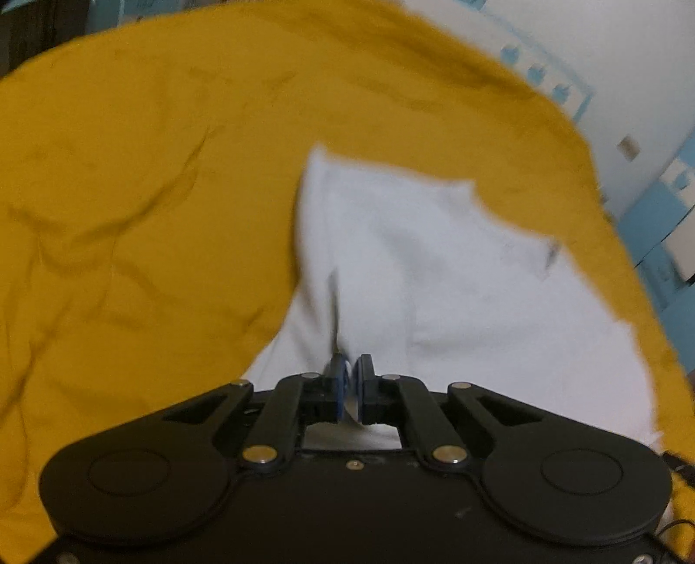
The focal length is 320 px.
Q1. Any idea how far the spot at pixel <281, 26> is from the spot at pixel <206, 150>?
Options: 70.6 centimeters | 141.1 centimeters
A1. 70.6 centimeters

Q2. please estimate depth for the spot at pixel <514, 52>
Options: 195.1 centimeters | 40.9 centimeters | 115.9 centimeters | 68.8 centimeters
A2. 115.9 centimeters

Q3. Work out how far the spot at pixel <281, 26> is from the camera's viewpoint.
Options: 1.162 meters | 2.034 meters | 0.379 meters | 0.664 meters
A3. 0.664 meters

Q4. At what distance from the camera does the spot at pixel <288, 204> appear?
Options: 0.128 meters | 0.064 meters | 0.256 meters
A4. 0.256 meters

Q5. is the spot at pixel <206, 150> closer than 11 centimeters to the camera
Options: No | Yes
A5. No

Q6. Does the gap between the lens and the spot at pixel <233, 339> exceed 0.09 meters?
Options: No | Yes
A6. Yes

